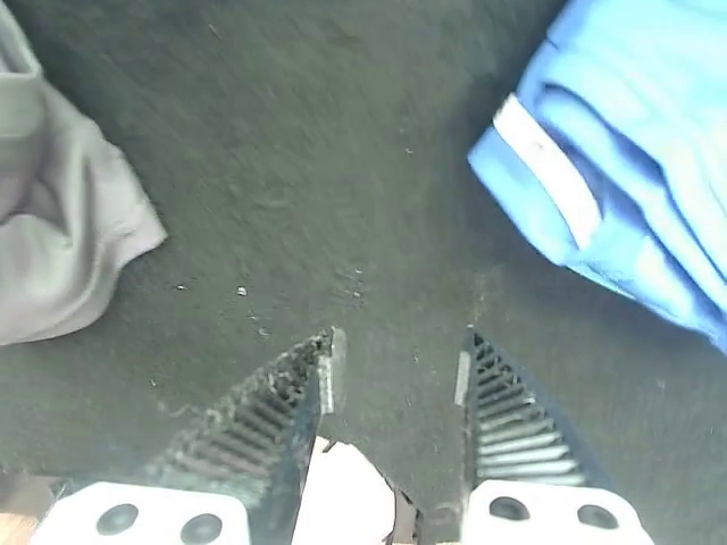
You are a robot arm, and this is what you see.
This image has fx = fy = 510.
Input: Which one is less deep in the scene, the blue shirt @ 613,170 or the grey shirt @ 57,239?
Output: blue shirt
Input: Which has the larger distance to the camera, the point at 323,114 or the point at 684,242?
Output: point at 323,114
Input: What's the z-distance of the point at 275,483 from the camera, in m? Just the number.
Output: 0.087
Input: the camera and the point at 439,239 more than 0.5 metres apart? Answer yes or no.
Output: No.
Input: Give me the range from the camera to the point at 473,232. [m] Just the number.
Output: 0.217
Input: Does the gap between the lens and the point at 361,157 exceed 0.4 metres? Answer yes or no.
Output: No.
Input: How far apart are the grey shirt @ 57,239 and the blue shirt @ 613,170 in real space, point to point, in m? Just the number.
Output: 0.212
